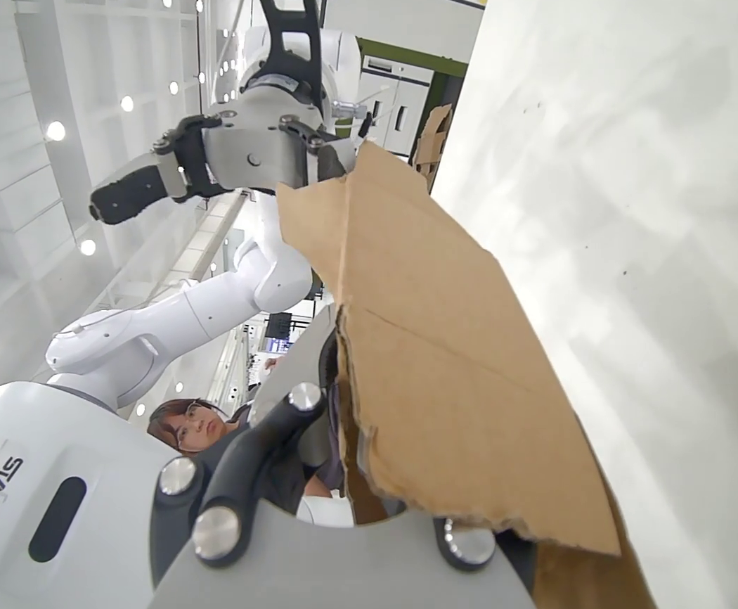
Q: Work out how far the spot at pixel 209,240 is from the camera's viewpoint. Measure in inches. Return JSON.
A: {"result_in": 239.9}
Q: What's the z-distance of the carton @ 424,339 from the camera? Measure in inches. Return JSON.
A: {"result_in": 3.1}
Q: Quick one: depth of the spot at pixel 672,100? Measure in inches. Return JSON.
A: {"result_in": 7.4}
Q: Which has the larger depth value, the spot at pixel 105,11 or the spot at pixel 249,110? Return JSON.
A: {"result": "spot at pixel 105,11"}
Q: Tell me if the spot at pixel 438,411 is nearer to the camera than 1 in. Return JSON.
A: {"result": false}
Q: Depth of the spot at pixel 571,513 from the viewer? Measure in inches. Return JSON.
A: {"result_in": 2.8}
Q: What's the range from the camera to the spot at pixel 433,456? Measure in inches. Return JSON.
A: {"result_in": 2.5}
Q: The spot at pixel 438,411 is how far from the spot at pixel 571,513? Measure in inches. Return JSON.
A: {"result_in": 1.5}
